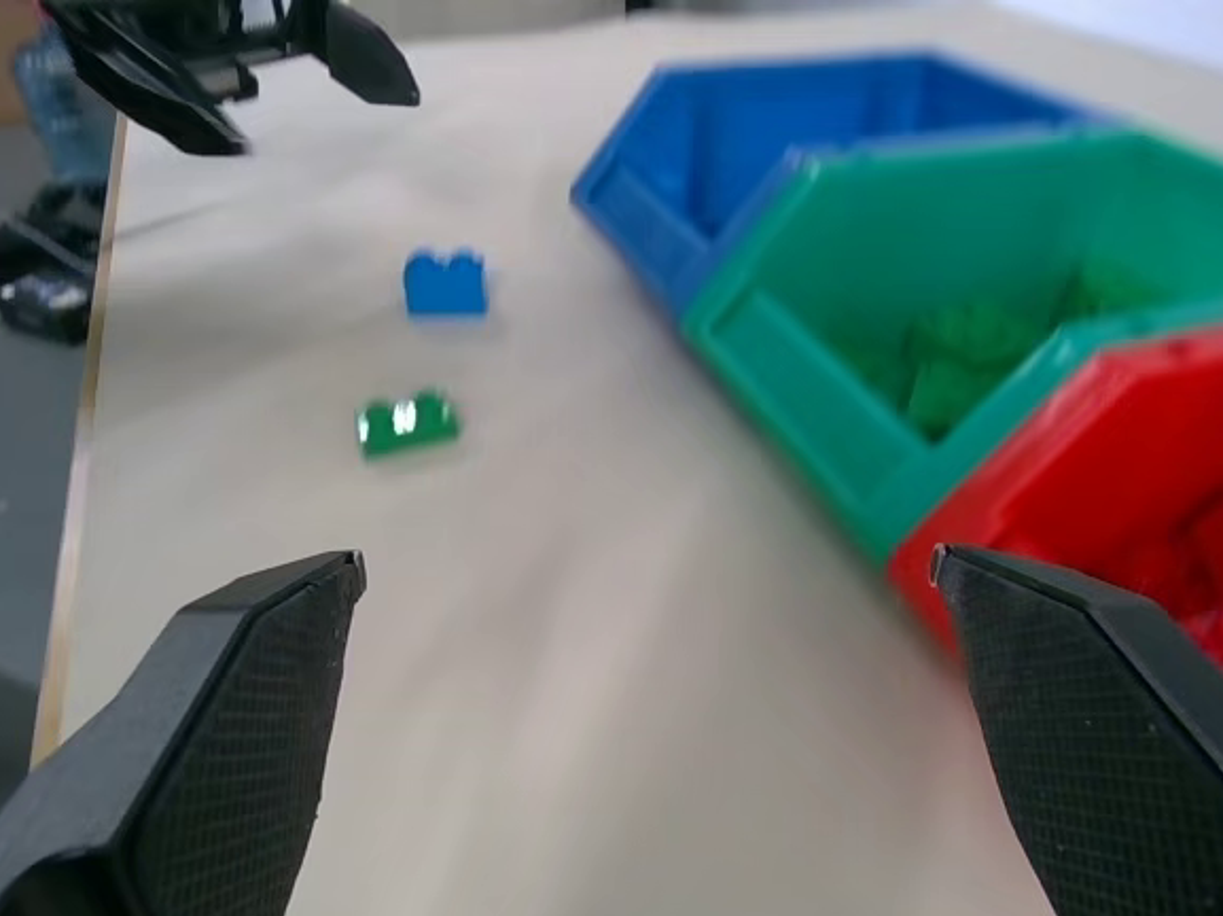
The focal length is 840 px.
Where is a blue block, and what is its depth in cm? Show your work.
Position in the image: (448, 283)
Edges: (403, 282), (486, 282)
Size in the image = 486 - 403 = 83 px
Real size ≈ 3.3 cm
Depth = focal length × real size / size in the image = 840 × 3.3 / 83 = 33.4 cm
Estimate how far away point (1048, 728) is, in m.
0.079
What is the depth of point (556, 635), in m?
0.223
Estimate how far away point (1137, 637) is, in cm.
7.1
